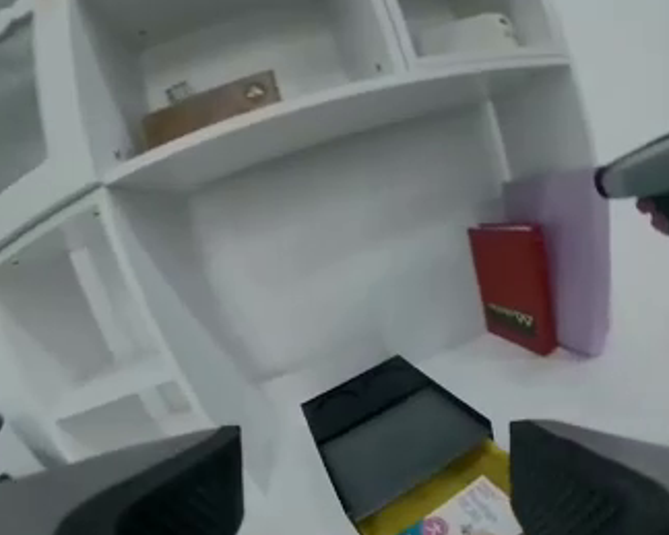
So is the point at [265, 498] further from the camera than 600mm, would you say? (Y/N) N
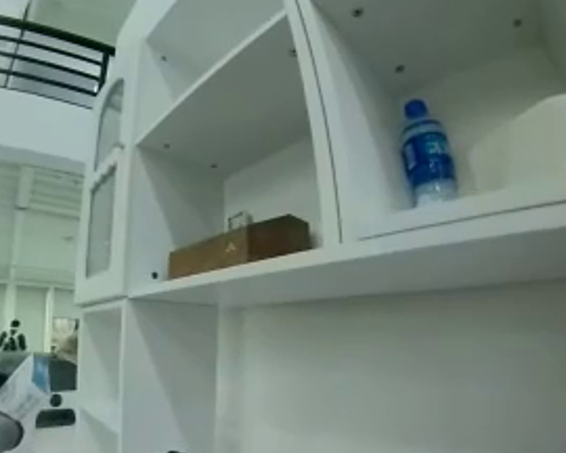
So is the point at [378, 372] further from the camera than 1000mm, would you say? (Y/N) N
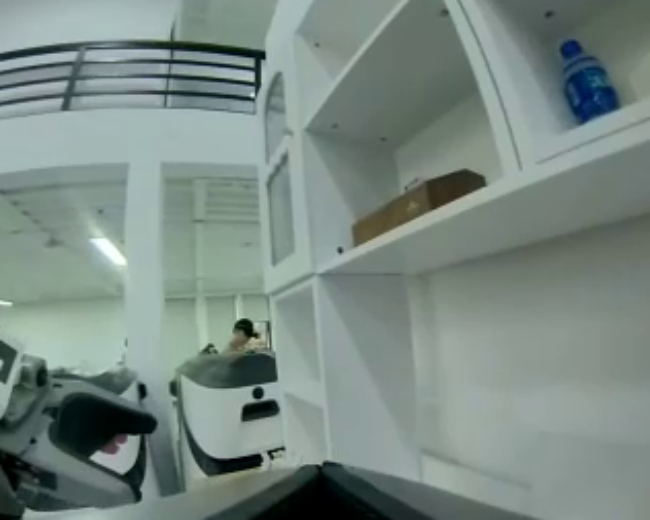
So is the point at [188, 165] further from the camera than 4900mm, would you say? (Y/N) N
